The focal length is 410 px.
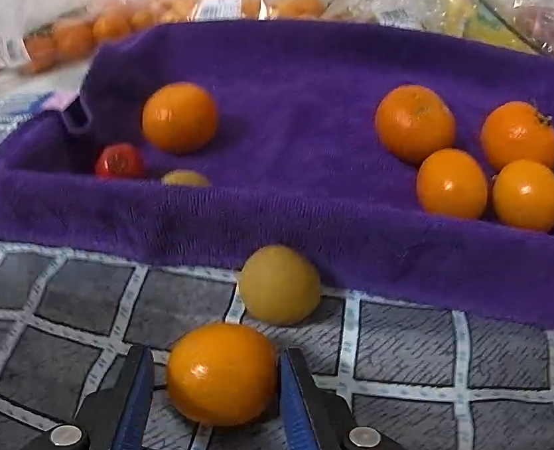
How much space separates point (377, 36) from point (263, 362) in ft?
0.82

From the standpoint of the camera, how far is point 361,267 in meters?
0.14

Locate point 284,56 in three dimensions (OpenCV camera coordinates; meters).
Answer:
(0.008, -0.123, 0.283)

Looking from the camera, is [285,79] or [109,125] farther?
[285,79]

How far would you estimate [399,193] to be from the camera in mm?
186

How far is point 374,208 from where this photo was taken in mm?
133

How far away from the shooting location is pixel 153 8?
1.233 feet

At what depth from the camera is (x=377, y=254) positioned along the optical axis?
138 mm

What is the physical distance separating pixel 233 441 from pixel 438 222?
0.314ft

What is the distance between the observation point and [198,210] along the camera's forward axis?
0.14 m

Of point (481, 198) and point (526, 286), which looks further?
point (481, 198)

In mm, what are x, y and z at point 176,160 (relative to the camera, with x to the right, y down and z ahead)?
(-52, -35, 209)

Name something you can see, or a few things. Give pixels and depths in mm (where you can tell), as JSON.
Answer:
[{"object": "small red fruit", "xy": [120, 160], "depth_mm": 179}, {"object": "yellow fruit", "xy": [185, 179]}, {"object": "purple towel", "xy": [308, 176], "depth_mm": 196}, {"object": "orange", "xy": [221, 373], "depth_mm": 103}]

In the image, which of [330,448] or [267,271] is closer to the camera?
[330,448]

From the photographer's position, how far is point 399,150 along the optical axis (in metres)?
0.20

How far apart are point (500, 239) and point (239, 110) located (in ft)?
0.56

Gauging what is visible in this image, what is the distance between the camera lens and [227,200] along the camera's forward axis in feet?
0.46

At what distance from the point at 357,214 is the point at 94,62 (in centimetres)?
19.0
